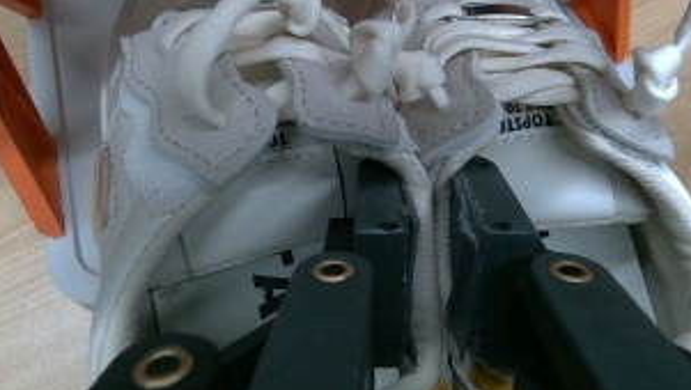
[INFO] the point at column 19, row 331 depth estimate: 17.4 cm.
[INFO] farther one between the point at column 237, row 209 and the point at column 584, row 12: The point at column 584, row 12.
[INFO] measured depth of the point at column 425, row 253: 9.2 cm.
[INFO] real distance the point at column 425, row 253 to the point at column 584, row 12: 18.8 cm.
